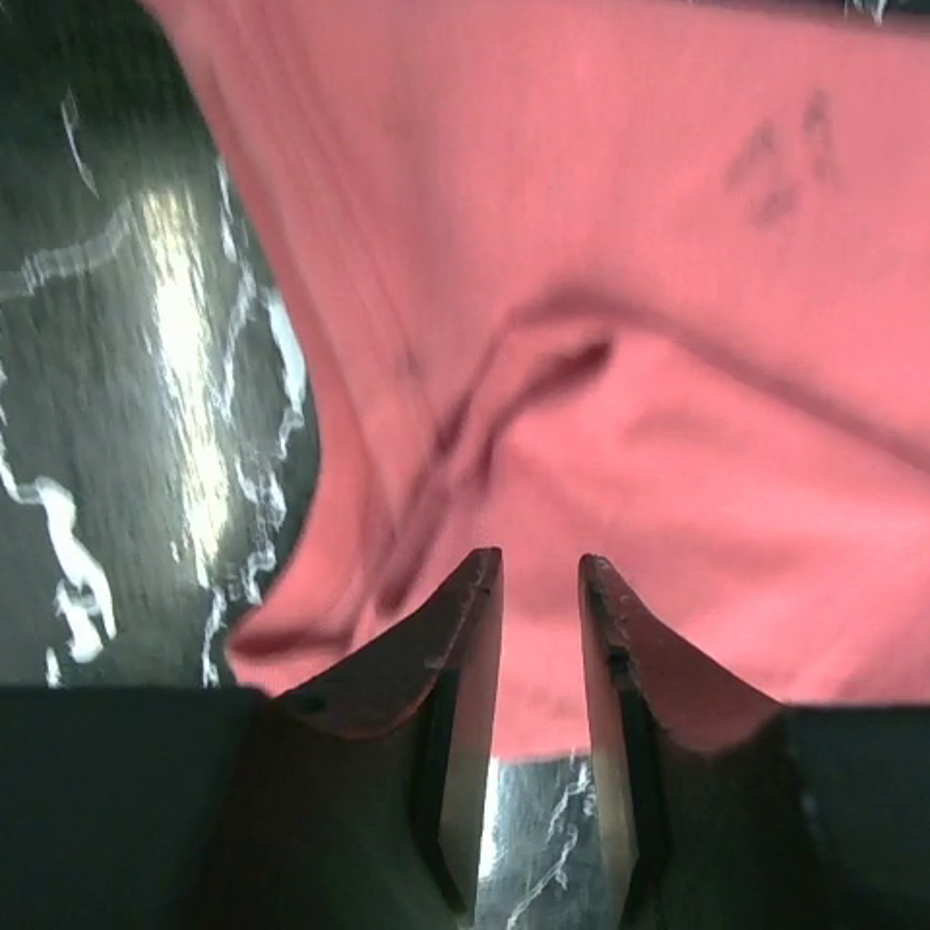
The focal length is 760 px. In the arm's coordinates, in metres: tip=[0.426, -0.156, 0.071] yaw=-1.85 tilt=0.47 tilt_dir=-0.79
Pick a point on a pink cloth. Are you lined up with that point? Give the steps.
Pink cloth: at (768, 309)
Where the gripper would land: (494, 463)
Error right in the picture ≈ 0.069 m
Error up in the picture ≈ 0.038 m
Picture right, in the arm's axes = (cos(yaw), sin(yaw)) = (cos(-1.85), sin(-1.85)) = (-0.276, -0.961)
Picture up, in the arm's axes = (-sin(yaw), cos(yaw)) = (0.961, -0.276)
Move = error right * picture right + error up * picture up = 0.069 * (-0.276, -0.961) + 0.038 * (0.961, -0.276) = (0.017, -0.077) m
New position = tip + move = (0.426, -0.156) + (0.017, -0.077) = (0.443, -0.233) m
Length of the move = sqrt(0.017^2 + (-0.077)^2) = 0.079 m
Lined up (within 0.02 m)? 0.079 >= 0.02, so no
